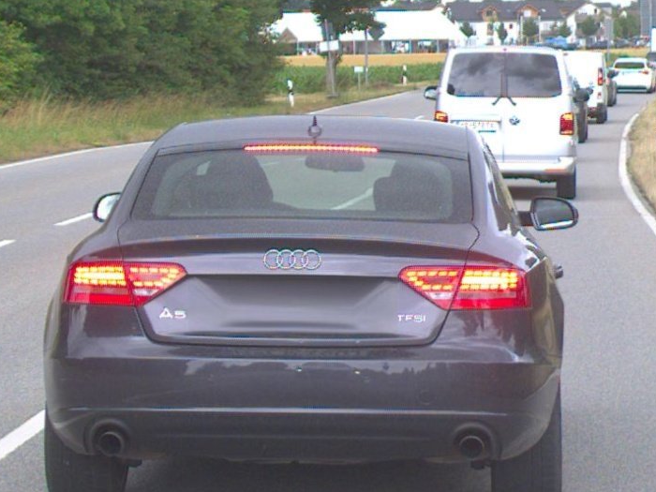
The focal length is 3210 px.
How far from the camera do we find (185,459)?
1033cm

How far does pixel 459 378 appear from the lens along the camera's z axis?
10.2 metres

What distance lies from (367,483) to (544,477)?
71 cm

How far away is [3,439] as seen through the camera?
1392cm

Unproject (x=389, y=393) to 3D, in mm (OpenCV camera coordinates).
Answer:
(194, 461, 10174)

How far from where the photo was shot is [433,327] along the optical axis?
1033 cm

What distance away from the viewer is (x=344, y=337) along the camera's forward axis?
10317 mm

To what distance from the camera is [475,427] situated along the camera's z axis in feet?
33.2

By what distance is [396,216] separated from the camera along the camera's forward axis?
10.7 metres

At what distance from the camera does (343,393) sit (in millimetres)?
10134

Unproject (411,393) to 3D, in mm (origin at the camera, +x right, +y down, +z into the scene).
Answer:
(266, 462, 10178)

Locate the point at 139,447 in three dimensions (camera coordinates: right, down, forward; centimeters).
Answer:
(-60, 64, 1038)

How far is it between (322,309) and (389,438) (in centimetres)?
46

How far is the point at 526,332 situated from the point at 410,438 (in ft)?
1.68

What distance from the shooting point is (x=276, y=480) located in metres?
10.3

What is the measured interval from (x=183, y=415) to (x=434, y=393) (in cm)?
80
